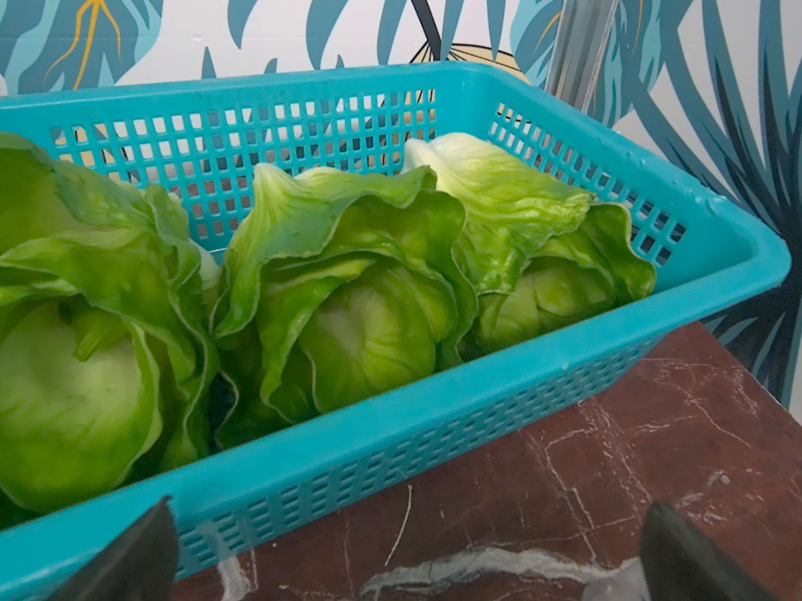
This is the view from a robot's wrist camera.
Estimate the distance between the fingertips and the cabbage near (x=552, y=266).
14.8 cm in a straight line.
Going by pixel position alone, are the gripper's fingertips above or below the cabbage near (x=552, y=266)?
In the frame, the gripper's fingertips are below the cabbage near (x=552, y=266).
